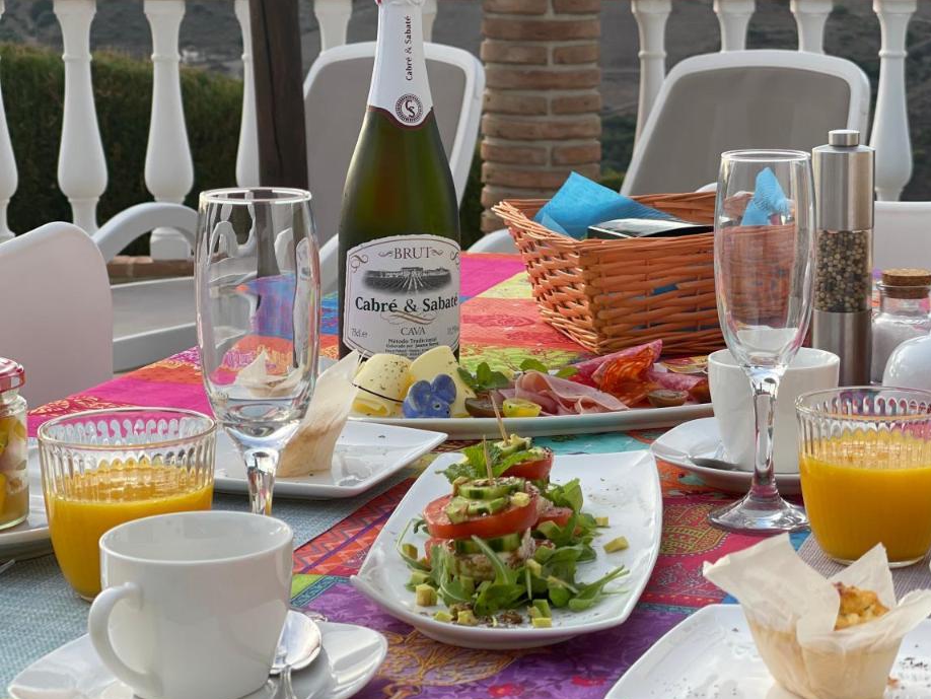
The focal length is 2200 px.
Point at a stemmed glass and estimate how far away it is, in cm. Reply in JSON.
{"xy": [765, 303], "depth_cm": 126.7}
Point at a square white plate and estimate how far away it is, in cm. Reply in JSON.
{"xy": [601, 497], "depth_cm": 132.8}
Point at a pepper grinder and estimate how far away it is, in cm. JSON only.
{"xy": [844, 253], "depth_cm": 143.3}
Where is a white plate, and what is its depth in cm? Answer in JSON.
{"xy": [561, 423], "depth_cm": 147.6}
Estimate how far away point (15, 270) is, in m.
1.877
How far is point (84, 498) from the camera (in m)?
1.197
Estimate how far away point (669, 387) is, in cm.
155.1
